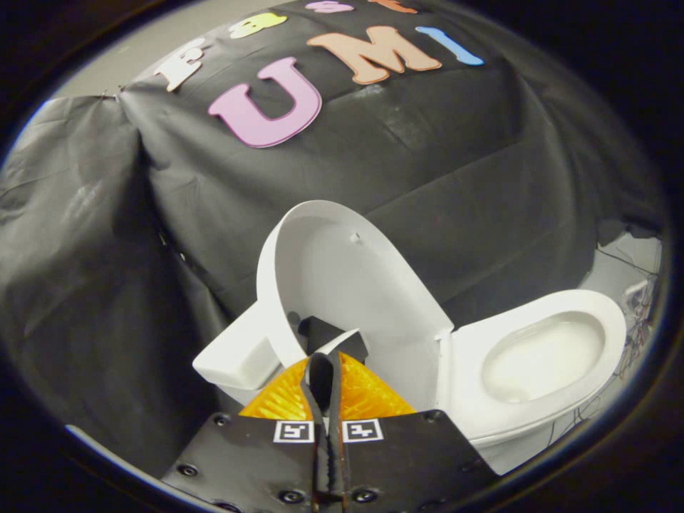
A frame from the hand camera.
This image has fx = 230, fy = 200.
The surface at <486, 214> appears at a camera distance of 0.588 m.
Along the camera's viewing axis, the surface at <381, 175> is 0.573 m out.
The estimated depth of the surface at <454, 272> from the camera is 0.643 m.
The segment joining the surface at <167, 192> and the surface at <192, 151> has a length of 0.180 m.
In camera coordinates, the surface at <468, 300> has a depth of 0.666 m.
